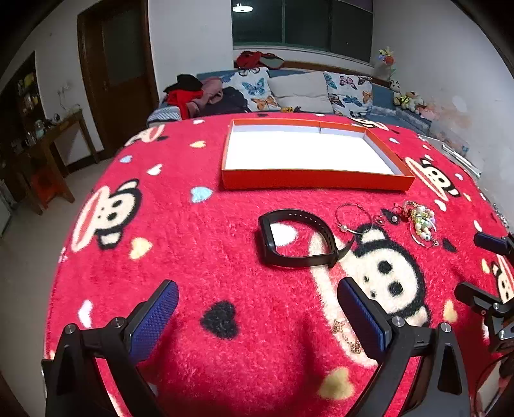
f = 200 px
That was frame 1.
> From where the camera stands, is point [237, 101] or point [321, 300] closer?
point [321, 300]
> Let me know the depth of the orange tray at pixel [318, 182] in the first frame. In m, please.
0.250
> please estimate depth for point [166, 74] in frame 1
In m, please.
1.372
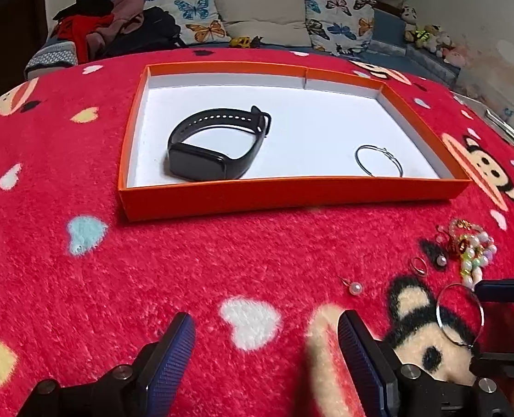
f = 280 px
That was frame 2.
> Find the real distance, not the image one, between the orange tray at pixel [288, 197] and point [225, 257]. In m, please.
0.058
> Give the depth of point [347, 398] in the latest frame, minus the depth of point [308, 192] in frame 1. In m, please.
-0.134
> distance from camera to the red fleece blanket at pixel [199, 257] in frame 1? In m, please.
0.188
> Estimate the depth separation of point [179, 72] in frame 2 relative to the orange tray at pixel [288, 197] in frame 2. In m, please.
0.092
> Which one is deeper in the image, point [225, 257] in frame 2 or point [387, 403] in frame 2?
point [225, 257] in frame 2
